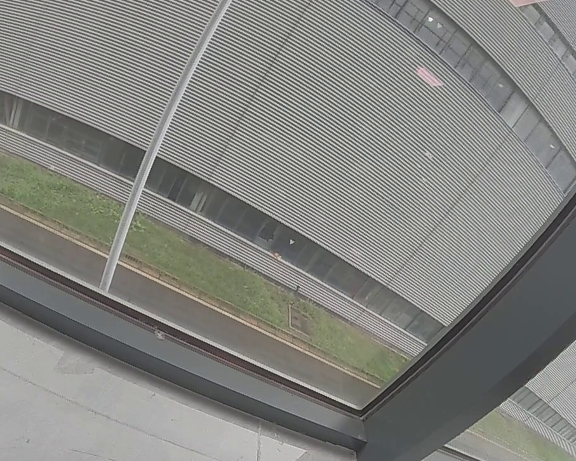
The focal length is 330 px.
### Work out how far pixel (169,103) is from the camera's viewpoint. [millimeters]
roughly 457 millimeters

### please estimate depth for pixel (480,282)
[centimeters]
roughly 58.1 centimeters

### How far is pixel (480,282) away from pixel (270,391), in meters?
roughly 0.456 meters

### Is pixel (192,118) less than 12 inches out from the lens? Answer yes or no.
no

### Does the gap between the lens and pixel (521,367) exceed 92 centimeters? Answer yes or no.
no

